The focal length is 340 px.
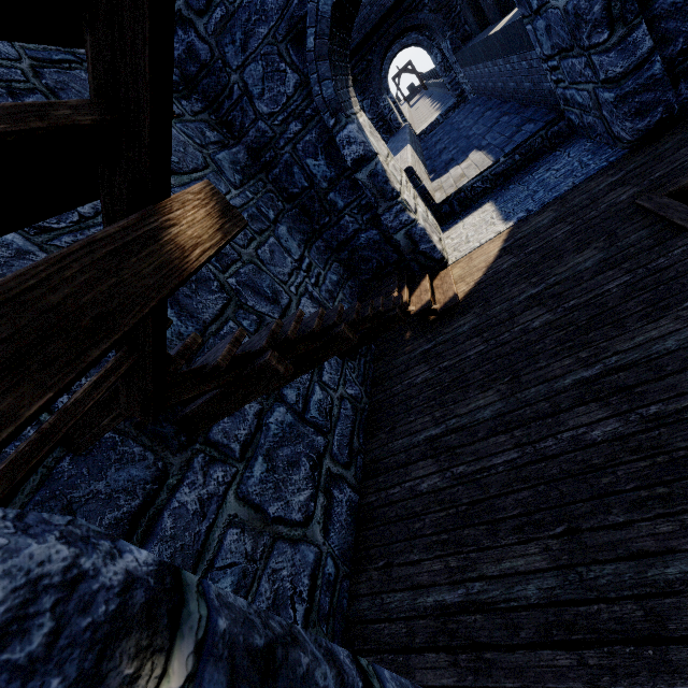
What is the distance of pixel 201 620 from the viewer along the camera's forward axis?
2.44 feet

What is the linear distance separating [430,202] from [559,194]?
8.92ft

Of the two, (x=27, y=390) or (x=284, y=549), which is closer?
(x=27, y=390)

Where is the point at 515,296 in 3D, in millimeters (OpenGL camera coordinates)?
(2167, 605, -4348)

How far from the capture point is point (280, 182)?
5.68 m

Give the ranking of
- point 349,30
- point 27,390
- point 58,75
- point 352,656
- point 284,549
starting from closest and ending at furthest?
point 27,390, point 352,656, point 284,549, point 58,75, point 349,30

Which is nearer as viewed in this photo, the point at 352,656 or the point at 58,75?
the point at 352,656

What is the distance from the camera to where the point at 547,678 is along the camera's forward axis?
6.22 feet

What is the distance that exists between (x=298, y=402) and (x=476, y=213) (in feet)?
18.3

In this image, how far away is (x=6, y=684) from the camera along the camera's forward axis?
1.65ft

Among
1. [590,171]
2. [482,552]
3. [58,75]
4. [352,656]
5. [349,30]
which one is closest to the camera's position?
[352,656]

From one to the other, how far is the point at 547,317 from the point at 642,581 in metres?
2.48

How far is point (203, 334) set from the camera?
3.17 metres

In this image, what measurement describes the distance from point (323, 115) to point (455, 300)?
334cm

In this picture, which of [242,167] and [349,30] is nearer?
[242,167]

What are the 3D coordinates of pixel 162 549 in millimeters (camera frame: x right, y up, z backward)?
(-1123, -1276, -2133)

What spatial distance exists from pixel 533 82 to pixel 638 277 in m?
5.99

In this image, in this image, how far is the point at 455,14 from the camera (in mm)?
12758

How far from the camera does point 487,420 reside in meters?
3.33

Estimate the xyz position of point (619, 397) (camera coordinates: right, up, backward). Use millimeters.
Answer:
(2129, -411, -2656)

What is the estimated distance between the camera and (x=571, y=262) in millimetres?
4062

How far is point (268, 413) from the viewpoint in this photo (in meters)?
3.33

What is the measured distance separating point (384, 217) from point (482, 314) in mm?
2320
